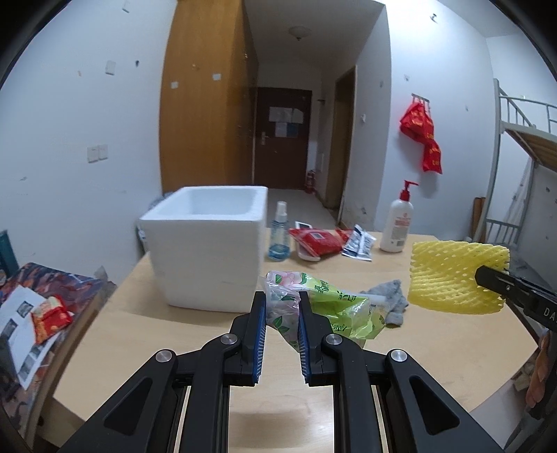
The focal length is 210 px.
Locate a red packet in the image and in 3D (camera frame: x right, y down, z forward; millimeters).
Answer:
(316,240), at (79, -5, 453)

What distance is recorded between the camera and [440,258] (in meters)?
0.163

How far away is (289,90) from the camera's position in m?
3.302

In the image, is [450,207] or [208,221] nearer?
[208,221]

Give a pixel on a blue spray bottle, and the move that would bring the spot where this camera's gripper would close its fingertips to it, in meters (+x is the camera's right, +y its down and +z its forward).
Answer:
(278, 233), offset (-0.002, -0.055, 0.325)

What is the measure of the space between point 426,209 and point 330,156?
1700 millimetres

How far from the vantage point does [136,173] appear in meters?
1.201

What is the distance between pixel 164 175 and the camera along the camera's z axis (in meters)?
1.579

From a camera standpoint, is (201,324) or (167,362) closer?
(167,362)

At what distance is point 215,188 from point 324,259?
0.948 feet

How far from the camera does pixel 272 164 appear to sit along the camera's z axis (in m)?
3.975

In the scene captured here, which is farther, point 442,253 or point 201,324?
point 201,324

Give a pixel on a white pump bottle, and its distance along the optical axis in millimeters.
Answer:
(397, 223), 495 millimeters

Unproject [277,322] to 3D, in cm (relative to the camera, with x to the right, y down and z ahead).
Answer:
(-0.1, 4.3, 11.2)

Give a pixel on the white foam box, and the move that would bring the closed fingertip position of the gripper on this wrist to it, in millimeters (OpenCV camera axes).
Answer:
(209, 244), offset (-92, -32, 139)

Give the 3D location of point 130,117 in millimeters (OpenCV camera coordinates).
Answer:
(-983, -827, 976)

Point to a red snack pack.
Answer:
(49,317)

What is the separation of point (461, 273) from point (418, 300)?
5.1cm

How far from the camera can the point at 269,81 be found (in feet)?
10.542

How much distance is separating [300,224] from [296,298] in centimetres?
51.3

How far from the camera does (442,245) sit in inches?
6.47

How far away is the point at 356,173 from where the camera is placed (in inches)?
82.09

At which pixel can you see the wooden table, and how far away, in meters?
(139, 331), 0.265 meters
